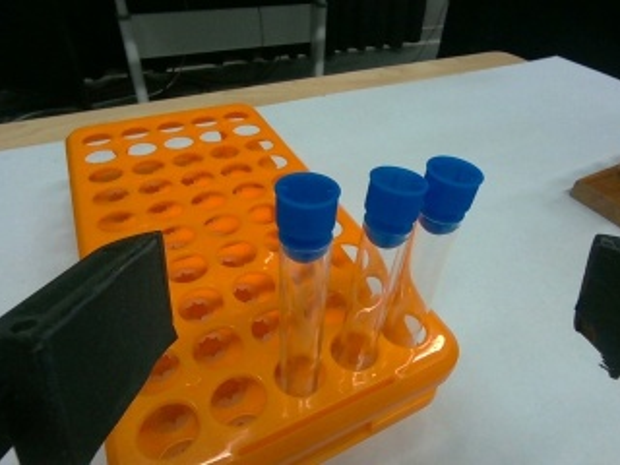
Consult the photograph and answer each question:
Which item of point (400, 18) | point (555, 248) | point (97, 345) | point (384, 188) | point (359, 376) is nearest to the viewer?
point (97, 345)

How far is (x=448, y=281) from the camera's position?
0.251 m

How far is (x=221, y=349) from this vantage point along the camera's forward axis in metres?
0.162

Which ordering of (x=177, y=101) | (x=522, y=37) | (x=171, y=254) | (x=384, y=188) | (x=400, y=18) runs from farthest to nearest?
(x=400, y=18), (x=522, y=37), (x=177, y=101), (x=171, y=254), (x=384, y=188)

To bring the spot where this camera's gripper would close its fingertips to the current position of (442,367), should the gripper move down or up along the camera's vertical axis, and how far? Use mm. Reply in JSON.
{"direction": "down", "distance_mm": 43}

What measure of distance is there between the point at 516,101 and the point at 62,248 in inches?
18.27

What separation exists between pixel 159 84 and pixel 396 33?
139.0cm

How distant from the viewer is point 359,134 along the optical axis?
1.274ft

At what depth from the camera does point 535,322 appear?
229 millimetres

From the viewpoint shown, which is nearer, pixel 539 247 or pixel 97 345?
pixel 97 345

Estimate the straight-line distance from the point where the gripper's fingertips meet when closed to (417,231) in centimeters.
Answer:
2.7

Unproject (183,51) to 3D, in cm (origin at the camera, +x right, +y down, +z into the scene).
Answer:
(-48.6, -69.7, 164.4)

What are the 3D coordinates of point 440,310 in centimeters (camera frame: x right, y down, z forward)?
(7.4, 4.4, 23.4)

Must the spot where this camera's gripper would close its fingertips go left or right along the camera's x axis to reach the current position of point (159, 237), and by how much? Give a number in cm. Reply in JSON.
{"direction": "left", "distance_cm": 4.5}

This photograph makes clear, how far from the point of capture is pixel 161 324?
0.086m

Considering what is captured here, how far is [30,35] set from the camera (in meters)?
1.425

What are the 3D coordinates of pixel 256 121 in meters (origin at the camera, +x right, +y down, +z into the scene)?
(-0.037, -0.078, 0.298)

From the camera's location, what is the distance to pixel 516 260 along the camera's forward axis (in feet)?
0.876

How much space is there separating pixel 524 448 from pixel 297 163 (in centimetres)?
18.7

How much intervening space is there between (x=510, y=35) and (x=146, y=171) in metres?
1.294

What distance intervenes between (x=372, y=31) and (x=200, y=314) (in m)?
2.528

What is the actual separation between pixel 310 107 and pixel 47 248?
0.269m

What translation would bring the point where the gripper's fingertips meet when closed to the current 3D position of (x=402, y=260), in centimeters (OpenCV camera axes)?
(1.3, 0.1, 1.9)

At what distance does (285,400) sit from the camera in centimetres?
14.2

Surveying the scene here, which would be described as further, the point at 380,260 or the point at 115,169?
the point at 115,169

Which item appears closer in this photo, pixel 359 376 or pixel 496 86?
pixel 359 376

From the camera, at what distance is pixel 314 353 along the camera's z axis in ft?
0.447
